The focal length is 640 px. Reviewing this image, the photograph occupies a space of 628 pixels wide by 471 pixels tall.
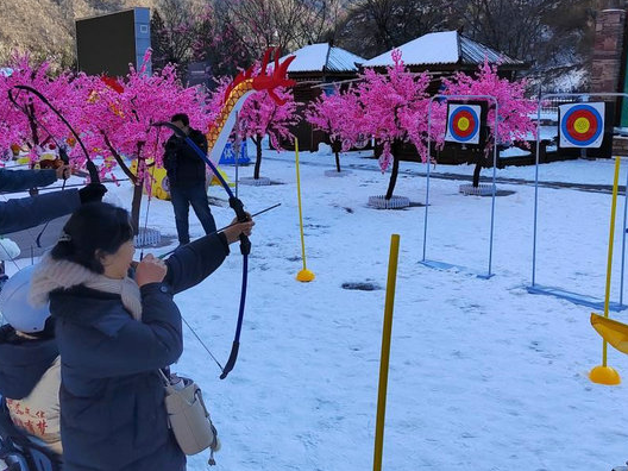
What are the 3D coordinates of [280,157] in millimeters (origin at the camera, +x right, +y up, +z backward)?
(-1258, 2869, -23341)

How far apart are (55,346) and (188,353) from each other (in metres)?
3.58

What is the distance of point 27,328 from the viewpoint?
2.27 m

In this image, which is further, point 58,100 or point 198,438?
point 58,100

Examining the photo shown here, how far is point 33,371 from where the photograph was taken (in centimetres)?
233

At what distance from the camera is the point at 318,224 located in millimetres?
11701

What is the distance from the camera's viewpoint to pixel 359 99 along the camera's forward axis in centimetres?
1480

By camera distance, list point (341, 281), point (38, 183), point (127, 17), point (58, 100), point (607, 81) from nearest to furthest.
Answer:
1. point (38, 183)
2. point (341, 281)
3. point (58, 100)
4. point (127, 17)
5. point (607, 81)

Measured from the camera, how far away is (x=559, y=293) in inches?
297

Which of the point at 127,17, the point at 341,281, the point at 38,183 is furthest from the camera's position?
the point at 127,17

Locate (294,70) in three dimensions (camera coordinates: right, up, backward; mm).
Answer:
(-753, 6216, -23909)

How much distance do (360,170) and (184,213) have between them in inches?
428

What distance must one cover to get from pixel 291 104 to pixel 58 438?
17.9 m

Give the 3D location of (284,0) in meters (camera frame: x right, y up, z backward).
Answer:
(-2.31, 18.50, -49.70)

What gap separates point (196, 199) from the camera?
911 centimetres

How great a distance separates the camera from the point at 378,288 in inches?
308

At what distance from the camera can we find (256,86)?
301 inches

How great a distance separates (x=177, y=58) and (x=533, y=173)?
2913cm

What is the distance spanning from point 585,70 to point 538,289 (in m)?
36.3

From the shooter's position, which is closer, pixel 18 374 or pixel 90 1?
pixel 18 374

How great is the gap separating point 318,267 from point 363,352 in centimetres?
304

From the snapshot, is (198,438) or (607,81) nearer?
(198,438)

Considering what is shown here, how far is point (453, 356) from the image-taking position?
577 cm
